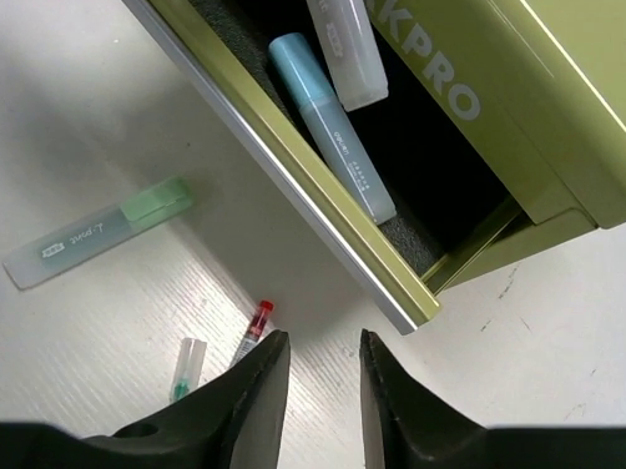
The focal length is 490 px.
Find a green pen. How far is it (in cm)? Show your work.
Location: (101, 231)
Edges: (10, 275), (186, 187)
Apparent size = sqrt((186 - 10)**2 + (275 - 187)**2) = 197 px
True size ~ 12.0 cm
Distance = focal length * true size / apparent size = 490 * 12.0 / 197 = 29.8 cm
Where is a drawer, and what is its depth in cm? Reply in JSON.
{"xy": [232, 23], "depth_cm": 28.1}
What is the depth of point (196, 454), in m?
0.06
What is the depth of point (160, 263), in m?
0.32
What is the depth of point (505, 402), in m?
0.38
